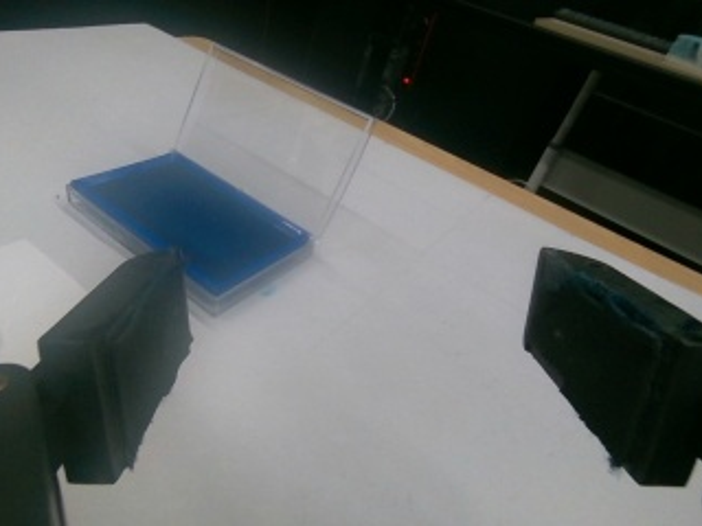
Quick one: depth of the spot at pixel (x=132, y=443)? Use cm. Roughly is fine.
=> 7 cm.
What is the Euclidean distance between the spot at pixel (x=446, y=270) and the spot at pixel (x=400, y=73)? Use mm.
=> Around 1780 mm, point to point.
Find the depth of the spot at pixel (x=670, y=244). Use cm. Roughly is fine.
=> Roughly 157 cm.
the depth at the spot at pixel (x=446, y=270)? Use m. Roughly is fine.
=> 0.34 m, roughly.
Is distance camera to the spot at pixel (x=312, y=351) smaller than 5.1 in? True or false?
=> False
